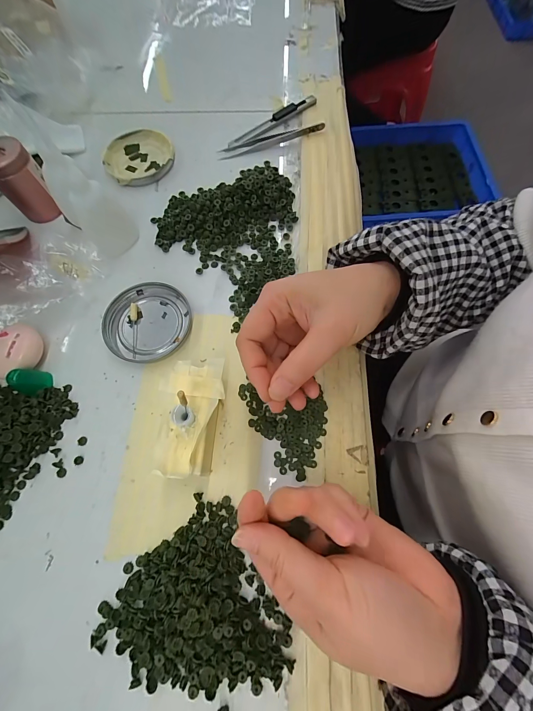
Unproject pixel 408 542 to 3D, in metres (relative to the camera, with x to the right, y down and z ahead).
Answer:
(0.082, 0.107, 0.172)

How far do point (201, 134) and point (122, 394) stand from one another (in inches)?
12.58

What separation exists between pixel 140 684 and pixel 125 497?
113mm

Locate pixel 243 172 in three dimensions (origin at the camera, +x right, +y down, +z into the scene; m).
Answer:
(-0.026, -0.210, 0.343)

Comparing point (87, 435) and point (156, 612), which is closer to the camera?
point (156, 612)

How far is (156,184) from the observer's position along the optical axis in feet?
1.120

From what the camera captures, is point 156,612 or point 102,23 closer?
point 156,612

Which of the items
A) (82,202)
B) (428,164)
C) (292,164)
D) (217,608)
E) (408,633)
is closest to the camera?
(408,633)

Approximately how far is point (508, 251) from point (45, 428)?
41.4 centimetres

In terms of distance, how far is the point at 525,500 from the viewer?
16.8cm

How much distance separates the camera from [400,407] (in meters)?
0.379

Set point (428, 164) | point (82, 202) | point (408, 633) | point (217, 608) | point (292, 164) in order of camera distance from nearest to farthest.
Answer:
point (408, 633) → point (217, 608) → point (82, 202) → point (292, 164) → point (428, 164)

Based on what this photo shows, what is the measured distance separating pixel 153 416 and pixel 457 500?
274mm

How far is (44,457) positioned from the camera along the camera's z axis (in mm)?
243

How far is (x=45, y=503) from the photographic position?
0.233 m

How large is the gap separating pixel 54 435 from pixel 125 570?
0.396 feet

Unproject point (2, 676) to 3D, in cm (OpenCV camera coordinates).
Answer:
(-17.4, 21.2, 19.8)

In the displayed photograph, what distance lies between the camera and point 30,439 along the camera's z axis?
0.792 ft

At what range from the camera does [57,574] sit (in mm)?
217

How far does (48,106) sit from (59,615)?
51.9 cm

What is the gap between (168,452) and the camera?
211 mm

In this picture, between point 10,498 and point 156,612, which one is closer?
point 156,612

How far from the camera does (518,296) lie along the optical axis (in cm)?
21.5
